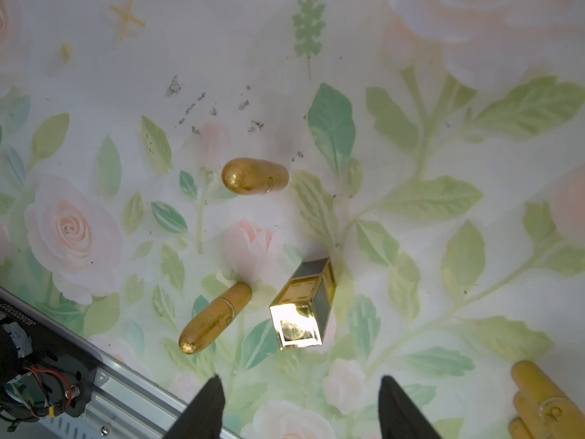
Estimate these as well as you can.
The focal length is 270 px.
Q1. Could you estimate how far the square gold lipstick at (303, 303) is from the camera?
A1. Its depth is about 13.3 centimetres.

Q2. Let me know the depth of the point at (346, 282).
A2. Around 20.0 centimetres.

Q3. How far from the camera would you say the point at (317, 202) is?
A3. It's roughly 19.8 centimetres from the lens.

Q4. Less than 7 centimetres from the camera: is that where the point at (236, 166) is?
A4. Nope.

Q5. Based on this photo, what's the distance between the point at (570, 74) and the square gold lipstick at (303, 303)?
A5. I get 19.0 centimetres.

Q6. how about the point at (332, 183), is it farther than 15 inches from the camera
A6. Nope.

